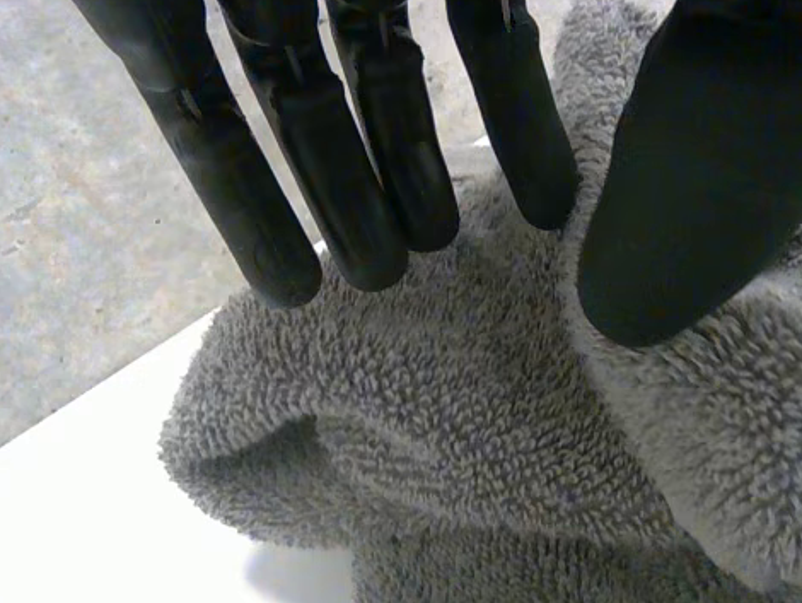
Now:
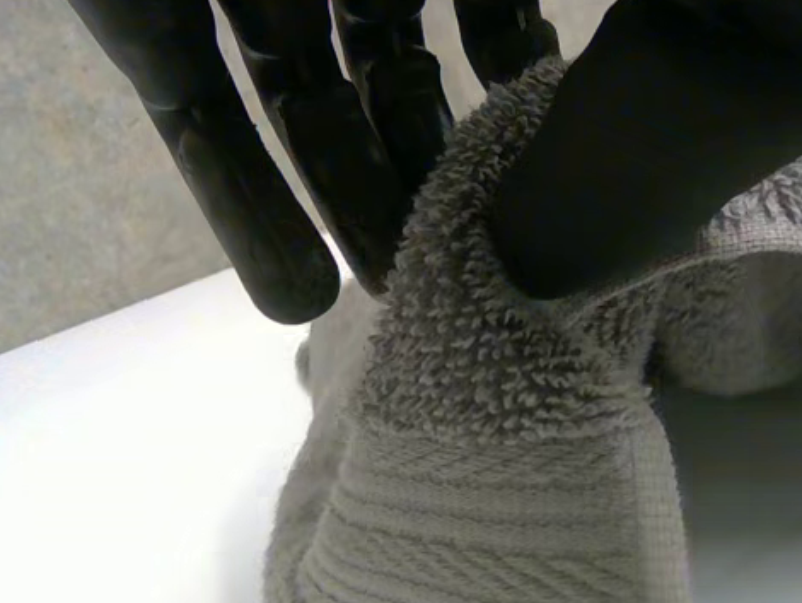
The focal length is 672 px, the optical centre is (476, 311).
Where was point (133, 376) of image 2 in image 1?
out of view
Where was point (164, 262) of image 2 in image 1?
out of view
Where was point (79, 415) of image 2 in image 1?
out of view
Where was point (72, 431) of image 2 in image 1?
out of view
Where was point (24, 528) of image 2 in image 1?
out of view
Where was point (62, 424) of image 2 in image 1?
out of view
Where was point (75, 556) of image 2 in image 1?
out of view
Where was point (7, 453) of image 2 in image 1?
out of view
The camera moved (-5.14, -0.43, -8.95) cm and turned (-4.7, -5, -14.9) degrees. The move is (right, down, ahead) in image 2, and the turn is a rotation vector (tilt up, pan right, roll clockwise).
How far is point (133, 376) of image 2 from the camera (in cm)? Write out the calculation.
Same point in image 1: out of view, so can't triangulate
Depth by eye ~ 48.0 cm
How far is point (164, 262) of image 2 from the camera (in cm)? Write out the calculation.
Same point in image 1: out of view, so can't triangulate
Depth by eye ~ 62.4 cm
